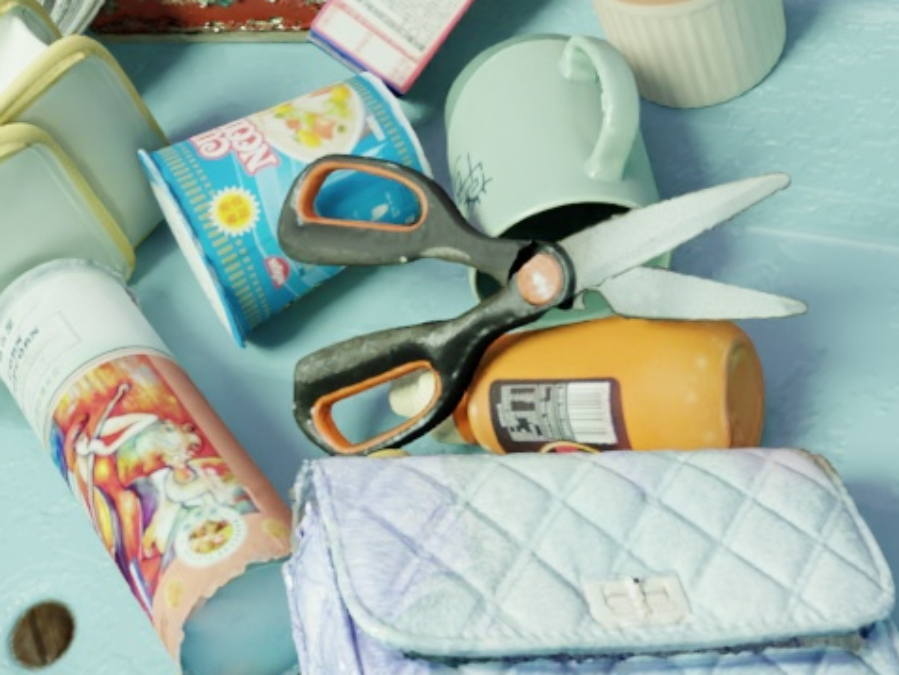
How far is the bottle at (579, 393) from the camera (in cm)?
67.8
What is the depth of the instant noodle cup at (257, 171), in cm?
77.2
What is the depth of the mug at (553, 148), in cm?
71.7
